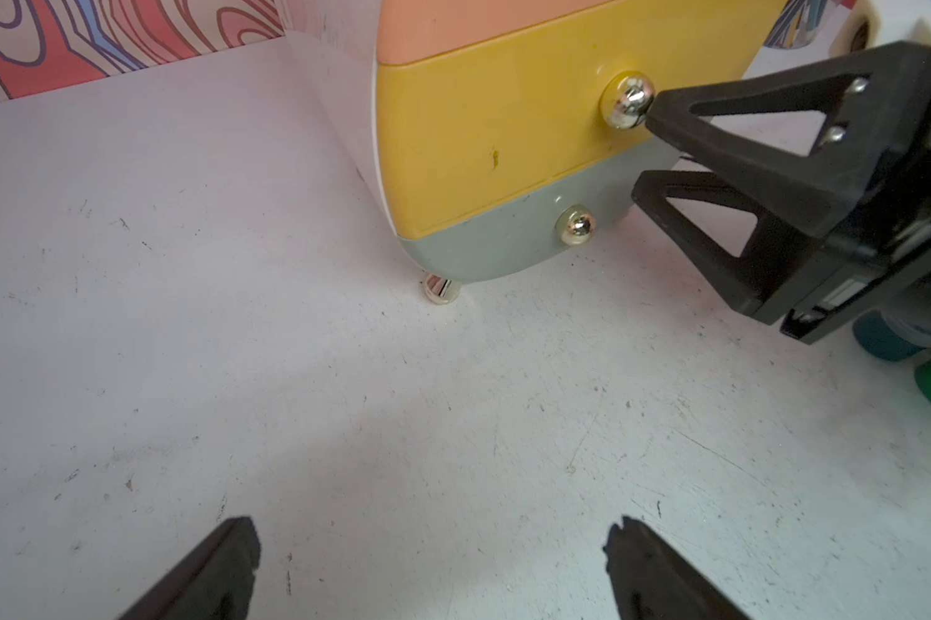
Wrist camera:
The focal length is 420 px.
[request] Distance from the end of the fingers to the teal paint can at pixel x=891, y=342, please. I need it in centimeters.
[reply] Approximately 33.6 cm
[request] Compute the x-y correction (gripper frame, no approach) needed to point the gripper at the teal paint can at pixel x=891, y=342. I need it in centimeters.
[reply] 29.0 cm to the right and 5.0 cm down
